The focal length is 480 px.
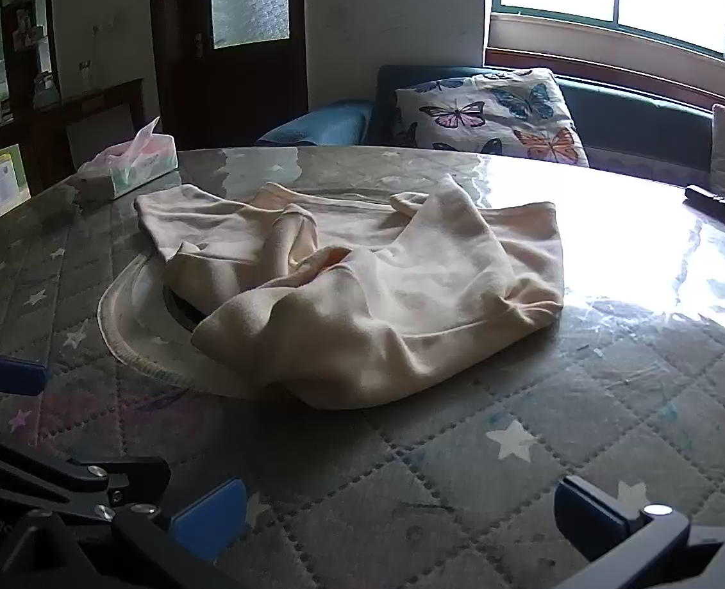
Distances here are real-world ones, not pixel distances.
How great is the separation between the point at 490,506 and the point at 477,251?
0.195 meters

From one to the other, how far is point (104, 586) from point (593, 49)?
2.705 metres

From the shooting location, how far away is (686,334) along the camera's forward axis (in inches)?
10.21

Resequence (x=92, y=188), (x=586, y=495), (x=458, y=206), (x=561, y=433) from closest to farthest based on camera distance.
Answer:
(x=586, y=495)
(x=561, y=433)
(x=458, y=206)
(x=92, y=188)

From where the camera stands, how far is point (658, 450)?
0.597 feet

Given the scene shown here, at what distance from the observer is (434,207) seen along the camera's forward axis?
384mm

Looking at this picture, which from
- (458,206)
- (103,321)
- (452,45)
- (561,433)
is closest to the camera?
(561,433)

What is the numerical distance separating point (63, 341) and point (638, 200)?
0.582 m

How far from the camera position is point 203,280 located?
30.4cm

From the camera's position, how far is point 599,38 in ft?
6.623

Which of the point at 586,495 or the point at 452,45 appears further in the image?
the point at 452,45

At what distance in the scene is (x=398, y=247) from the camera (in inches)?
13.28

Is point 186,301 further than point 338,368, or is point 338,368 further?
point 186,301

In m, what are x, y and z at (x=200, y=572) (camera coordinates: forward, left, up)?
(0.063, 0.027, -0.042)

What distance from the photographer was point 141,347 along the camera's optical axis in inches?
10.89

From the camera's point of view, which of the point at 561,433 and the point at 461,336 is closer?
the point at 561,433

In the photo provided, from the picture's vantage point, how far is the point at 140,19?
2037mm

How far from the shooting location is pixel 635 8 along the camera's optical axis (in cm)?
197.3

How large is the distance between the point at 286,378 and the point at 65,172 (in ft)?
10.434

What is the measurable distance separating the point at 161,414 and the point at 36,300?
0.220 m

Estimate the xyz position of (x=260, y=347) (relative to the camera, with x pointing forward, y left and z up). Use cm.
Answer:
(18.6, 4.1, -2.0)

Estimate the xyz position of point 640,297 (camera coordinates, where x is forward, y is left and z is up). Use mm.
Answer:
(298, -195, 3)

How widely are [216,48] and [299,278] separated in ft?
8.623
